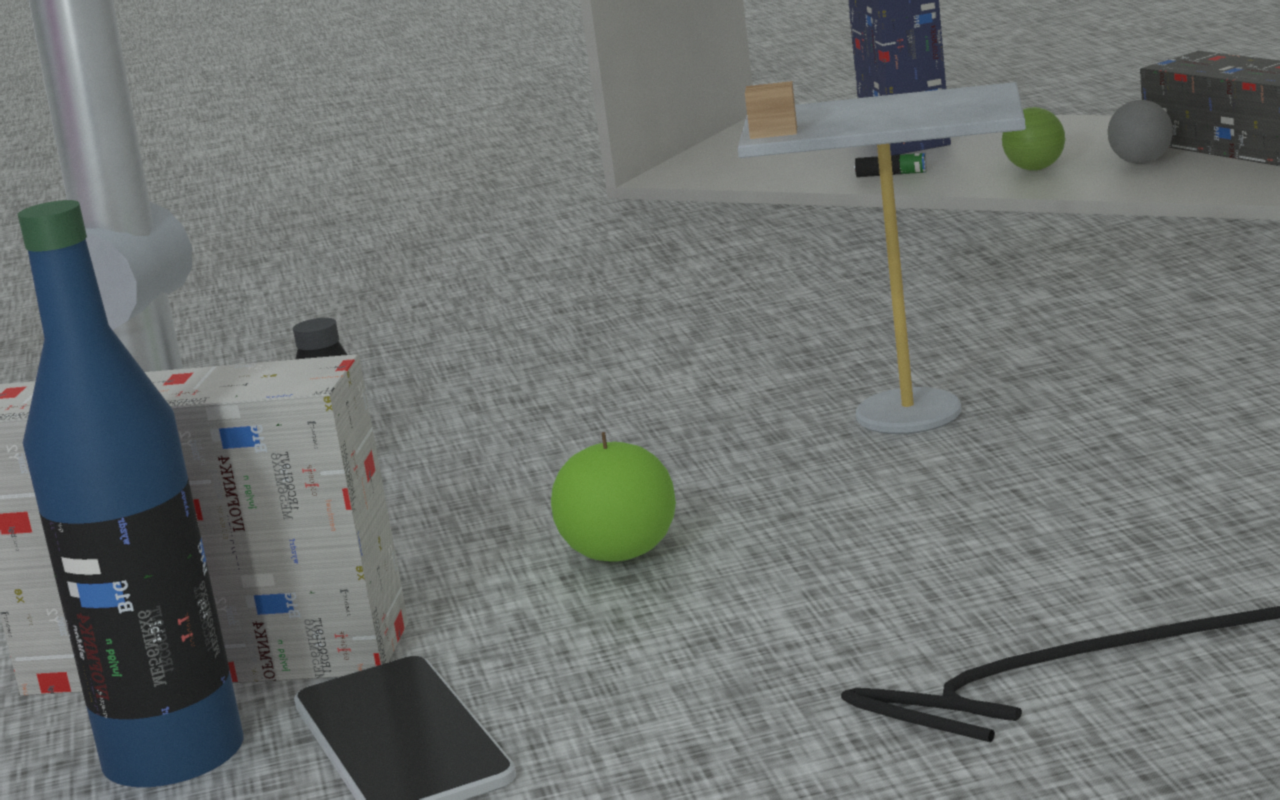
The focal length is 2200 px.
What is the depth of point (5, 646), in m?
1.330
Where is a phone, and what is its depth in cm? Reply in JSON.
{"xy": [403, 735], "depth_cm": 113.9}
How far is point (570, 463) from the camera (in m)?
1.316
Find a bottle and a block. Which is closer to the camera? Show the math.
Bottle: at (121, 530), depth ≈ 109.1 cm
Block: at (771, 110), depth ≈ 139.5 cm
Depths: 109.1 < 139.5
Answer: bottle
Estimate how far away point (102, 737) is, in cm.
114.1
